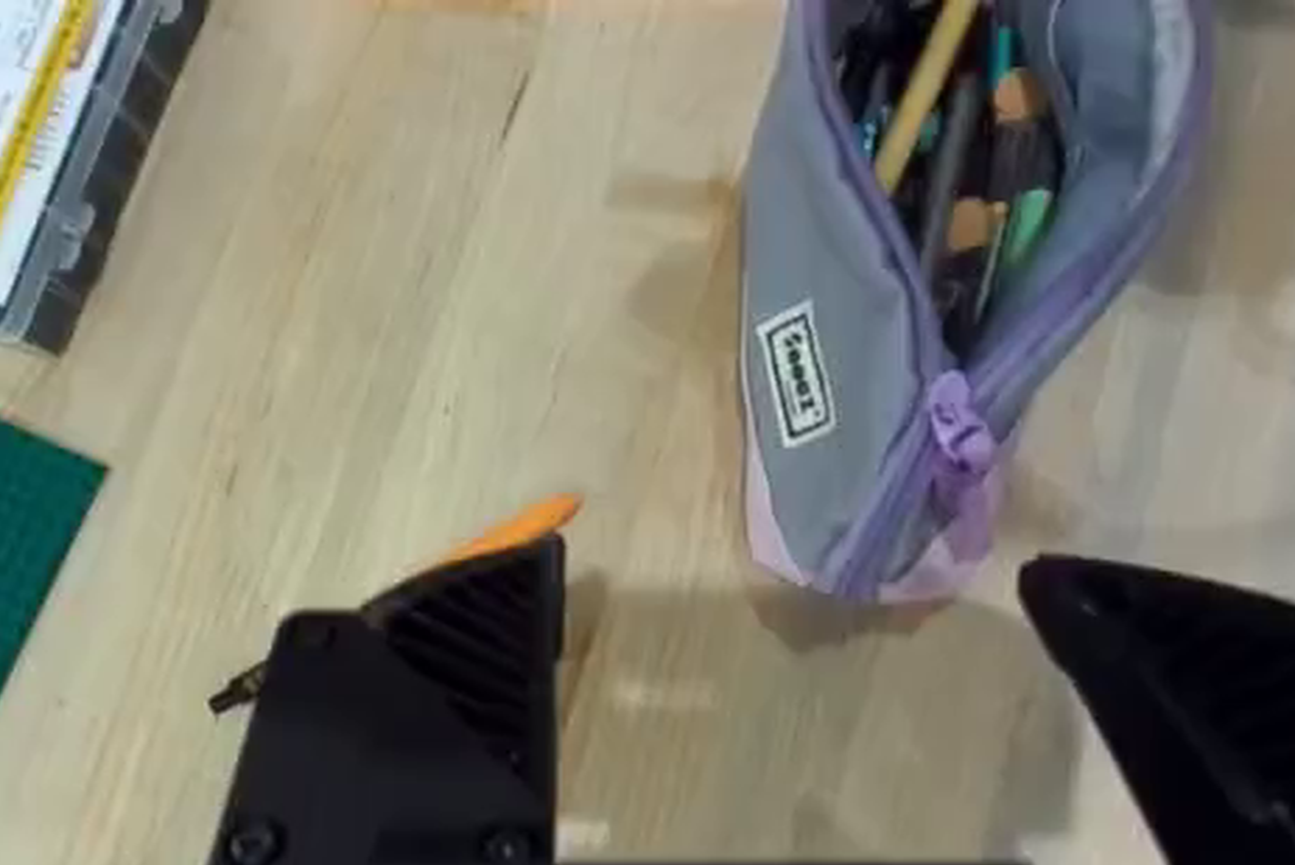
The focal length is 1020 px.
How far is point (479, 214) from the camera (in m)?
0.383
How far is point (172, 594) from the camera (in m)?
0.372
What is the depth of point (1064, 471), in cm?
33.9
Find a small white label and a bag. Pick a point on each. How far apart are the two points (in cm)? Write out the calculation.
Small white label: pixel (787, 331), depth ≈ 30.6 cm
Bag: pixel (882, 418), depth ≈ 27.1 cm
Offset across the image ≈ 3.4 cm
Depth offset = 30.6 - 27.1 = 3.5 cm
Straight-line distance = √(offset across the image² + depth offset²) = √(3.4² + 3.5²) = 4.9 cm
